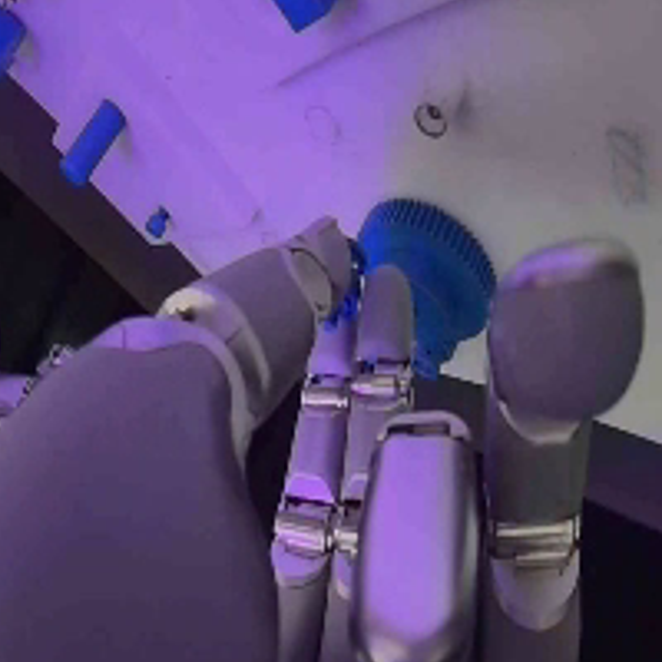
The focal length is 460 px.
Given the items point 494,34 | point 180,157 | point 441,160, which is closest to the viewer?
point 494,34

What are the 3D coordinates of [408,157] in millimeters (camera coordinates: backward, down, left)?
(-160, -49, -28)

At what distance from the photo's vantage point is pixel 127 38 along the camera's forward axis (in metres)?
0.180

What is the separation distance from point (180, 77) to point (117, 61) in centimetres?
3.6

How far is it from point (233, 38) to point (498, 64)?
90mm

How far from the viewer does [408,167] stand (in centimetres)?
16.3

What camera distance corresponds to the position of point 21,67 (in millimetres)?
248

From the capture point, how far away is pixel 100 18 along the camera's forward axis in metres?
0.176

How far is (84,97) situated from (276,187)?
118mm

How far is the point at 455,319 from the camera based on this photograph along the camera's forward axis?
0.185 metres

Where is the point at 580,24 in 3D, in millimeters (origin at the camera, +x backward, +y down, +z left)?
(-93, -58, -60)

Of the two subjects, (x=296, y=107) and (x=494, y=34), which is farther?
(x=296, y=107)

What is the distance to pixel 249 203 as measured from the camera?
239mm

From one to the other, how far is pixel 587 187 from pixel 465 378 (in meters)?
0.151

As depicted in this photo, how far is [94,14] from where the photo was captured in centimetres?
17.6

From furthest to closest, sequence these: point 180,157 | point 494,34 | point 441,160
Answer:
point 180,157 > point 441,160 > point 494,34

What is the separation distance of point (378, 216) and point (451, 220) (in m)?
0.028

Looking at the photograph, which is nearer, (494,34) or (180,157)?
(494,34)

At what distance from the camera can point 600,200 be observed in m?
0.123

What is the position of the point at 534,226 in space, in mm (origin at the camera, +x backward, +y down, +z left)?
(-147, -29, -68)

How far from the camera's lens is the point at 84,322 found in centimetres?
110.1

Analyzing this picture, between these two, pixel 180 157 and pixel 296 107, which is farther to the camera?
pixel 180 157
